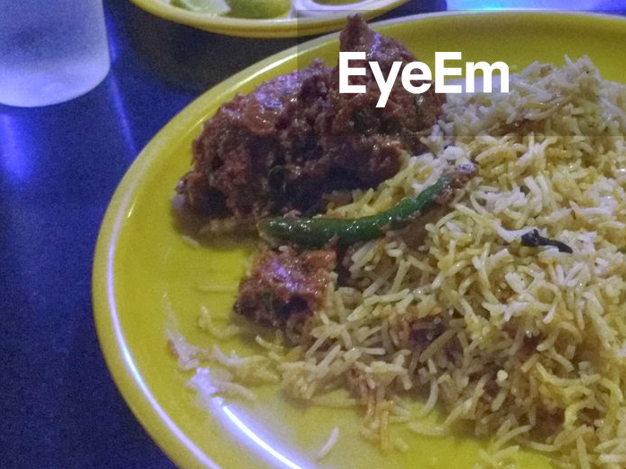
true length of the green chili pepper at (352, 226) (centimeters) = 6.5
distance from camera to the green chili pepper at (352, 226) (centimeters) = 43.6
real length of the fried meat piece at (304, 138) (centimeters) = 9.8
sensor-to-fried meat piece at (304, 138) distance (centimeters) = 45.7
